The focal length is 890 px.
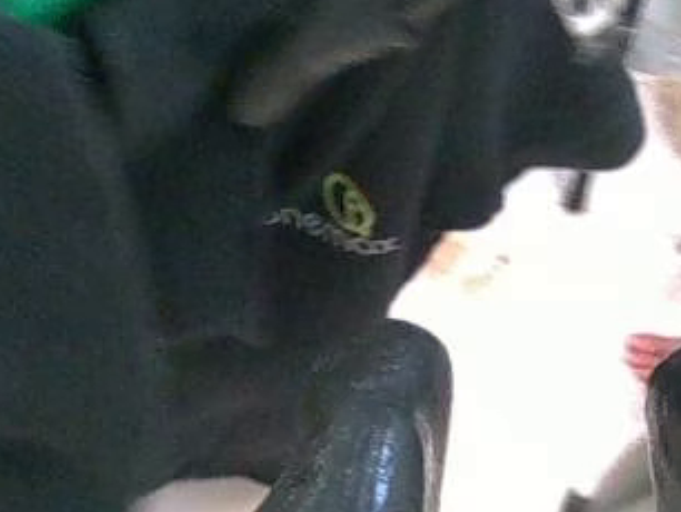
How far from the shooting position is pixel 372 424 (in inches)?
2.94

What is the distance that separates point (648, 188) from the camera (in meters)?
0.977

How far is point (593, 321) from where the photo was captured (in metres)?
0.889

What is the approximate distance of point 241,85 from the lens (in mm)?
248

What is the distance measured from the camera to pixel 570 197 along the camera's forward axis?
3.141 ft

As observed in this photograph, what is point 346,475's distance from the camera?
0.221 feet

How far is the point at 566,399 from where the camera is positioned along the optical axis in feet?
2.772

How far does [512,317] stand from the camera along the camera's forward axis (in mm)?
885
